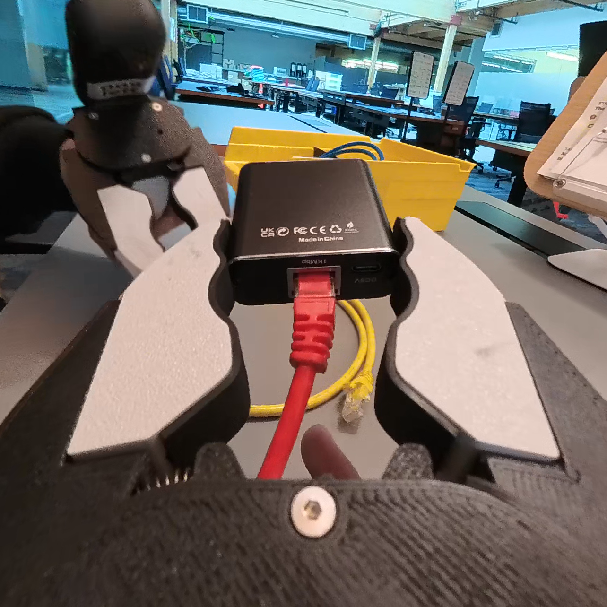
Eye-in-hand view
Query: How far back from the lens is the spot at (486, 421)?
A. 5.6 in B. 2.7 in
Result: B
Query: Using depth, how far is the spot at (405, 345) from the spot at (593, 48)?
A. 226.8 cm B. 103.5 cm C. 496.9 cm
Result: A
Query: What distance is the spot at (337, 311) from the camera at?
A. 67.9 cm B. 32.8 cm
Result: B
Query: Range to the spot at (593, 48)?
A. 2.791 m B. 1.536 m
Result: B
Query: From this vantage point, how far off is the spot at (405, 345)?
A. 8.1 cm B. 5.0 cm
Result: A
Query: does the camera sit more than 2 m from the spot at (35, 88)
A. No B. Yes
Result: B
